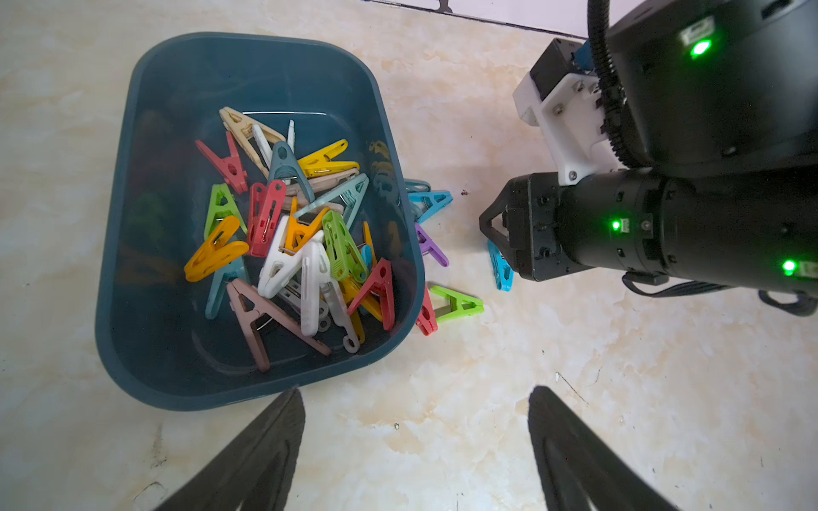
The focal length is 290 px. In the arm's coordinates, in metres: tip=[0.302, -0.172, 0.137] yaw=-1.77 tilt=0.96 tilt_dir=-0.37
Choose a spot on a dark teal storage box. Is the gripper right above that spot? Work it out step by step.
Dark teal storage box: pixel (133, 177)
Spot straight below the gripper: (369, 406)
Gap right in the picture ≈ -0.148 m
Gap up in the picture ≈ 0.109 m
Picture right, in the arm's axes = (cos(yaw), sin(yaw)) = (cos(-1.77), sin(-1.77)) = (-0.198, -0.980)
Picture up, in the arm's axes = (-sin(yaw), cos(yaw)) = (0.980, -0.198)
Move = gap right × picture right + gap up × picture up = -0.148 × (-0.198, -0.980) + 0.109 × (0.980, -0.198) = (0.136, 0.123) m
New position = tip + move = (0.302, -0.172) + (0.136, 0.123) = (0.438, -0.049) m
Length of the move = √(0.136² + 0.123²) = 0.183 m
Lined up (within 0.02 m)? 0.183 ≥ 0.02, so no
